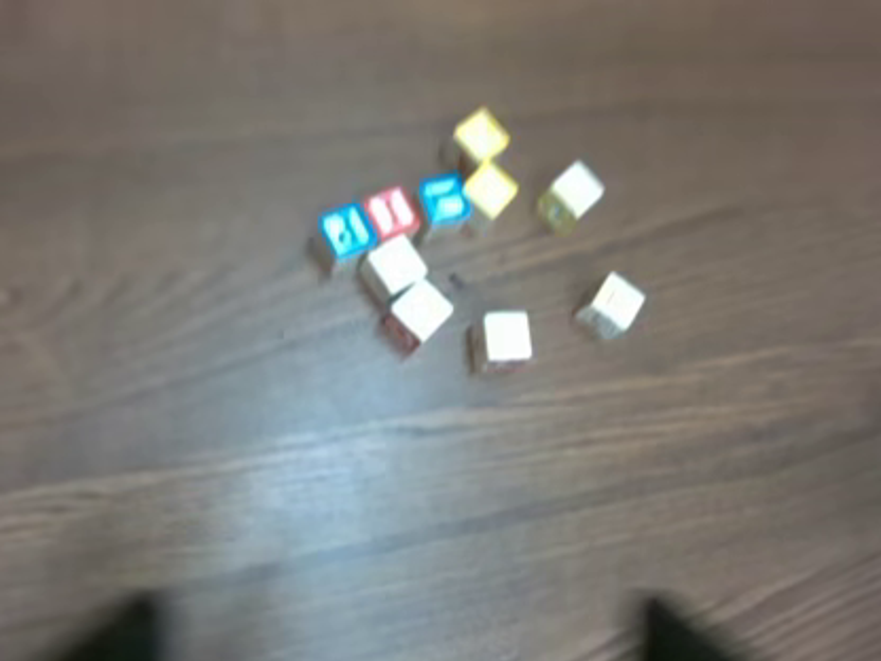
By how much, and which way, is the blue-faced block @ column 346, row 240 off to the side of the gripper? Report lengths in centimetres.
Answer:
About 2.7cm to the left.
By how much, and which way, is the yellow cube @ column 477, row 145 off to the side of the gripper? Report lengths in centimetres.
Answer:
About 6.1cm to the right.
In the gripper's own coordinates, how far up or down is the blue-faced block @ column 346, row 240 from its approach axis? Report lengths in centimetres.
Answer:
Go 3.9cm down.
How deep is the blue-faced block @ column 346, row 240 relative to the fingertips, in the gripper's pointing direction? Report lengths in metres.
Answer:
0.361m more.
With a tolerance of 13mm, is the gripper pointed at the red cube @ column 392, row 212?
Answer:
Nope.
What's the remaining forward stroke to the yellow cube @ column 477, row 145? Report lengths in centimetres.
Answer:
Something like 42.7cm.
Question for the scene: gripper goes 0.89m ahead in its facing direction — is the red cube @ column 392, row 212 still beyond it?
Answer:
Nope.
